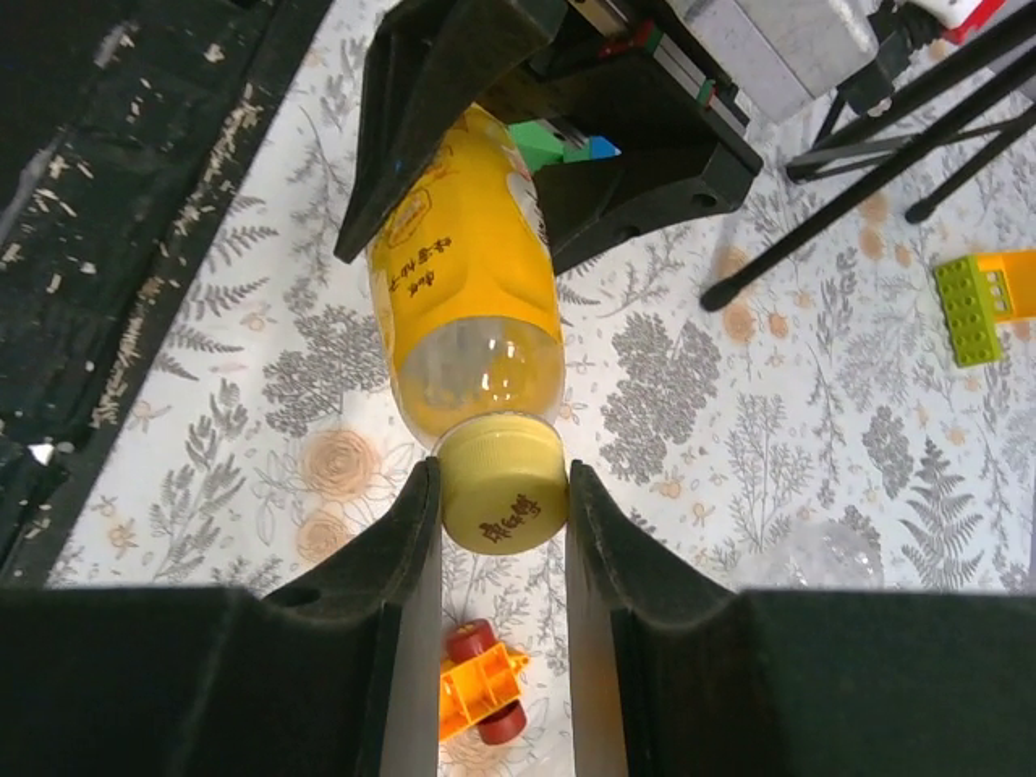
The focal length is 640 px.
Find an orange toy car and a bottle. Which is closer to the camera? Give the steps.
Orange toy car: pixel (479, 688), depth ≈ 34.8 cm
Bottle: pixel (462, 274), depth ≈ 17.2 cm
Comparison: 17.2 < 34.8
Closer to the camera: bottle
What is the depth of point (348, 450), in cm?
36.1
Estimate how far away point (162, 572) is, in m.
0.318
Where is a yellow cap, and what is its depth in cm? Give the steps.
Location: (502, 462)
Endpoints: (498, 414), (509, 554)
Apparent size = √((509 - 498)² + (554 - 414)²) = 140 px
True size ≈ 3.2 cm
Distance = focal length × true size / apparent size = 640 × 3.2 / 140 = 14.6 cm
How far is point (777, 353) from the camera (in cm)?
49.1
